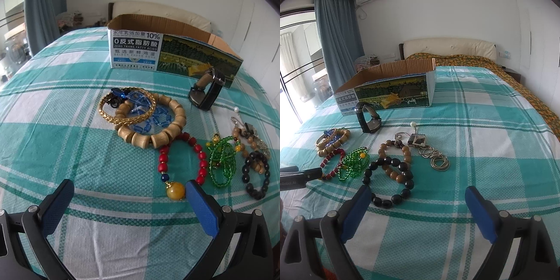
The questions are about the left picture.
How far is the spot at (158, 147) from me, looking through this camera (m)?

The camera is 0.144 meters from the spot at (158, 147).

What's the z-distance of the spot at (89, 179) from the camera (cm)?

11.6 centimeters, roughly.

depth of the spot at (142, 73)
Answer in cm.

I'd say 22.2 centimeters.

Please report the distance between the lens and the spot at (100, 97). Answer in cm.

Its depth is about 17.6 centimeters.

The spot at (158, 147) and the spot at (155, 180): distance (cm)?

Best guess: 3.7 centimeters.

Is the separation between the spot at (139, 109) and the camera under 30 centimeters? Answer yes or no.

Yes

